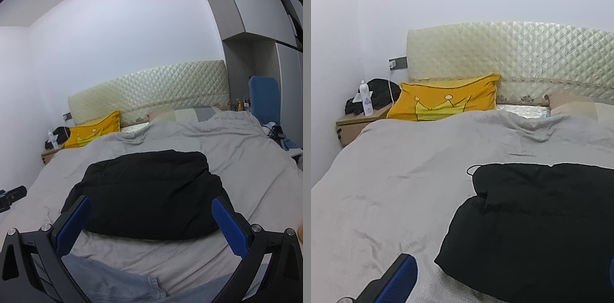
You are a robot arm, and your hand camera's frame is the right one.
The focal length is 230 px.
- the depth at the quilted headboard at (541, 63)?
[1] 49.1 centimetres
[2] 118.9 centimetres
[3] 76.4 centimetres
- 2
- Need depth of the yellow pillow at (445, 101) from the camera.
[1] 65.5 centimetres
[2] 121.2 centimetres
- 2
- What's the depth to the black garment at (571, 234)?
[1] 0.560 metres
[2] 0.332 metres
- 2
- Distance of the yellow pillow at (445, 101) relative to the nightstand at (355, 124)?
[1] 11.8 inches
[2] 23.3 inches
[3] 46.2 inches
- 2
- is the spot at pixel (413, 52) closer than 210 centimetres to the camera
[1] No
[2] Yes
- 2
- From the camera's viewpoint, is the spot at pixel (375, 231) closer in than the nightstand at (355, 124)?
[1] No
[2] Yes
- 2
